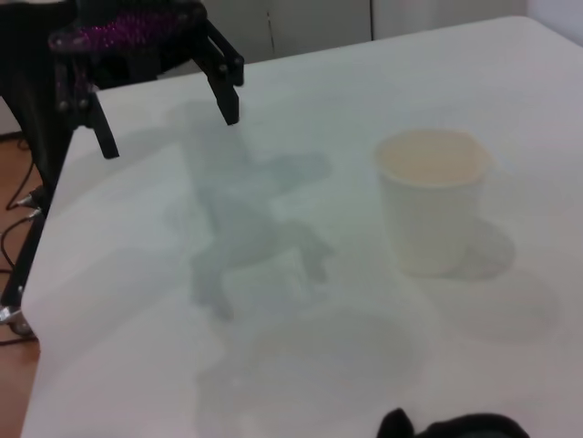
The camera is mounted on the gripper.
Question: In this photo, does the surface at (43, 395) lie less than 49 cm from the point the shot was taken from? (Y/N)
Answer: Y

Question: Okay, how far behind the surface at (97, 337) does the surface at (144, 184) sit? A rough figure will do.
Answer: 15 cm

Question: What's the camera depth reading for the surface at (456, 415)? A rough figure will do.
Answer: 31 cm

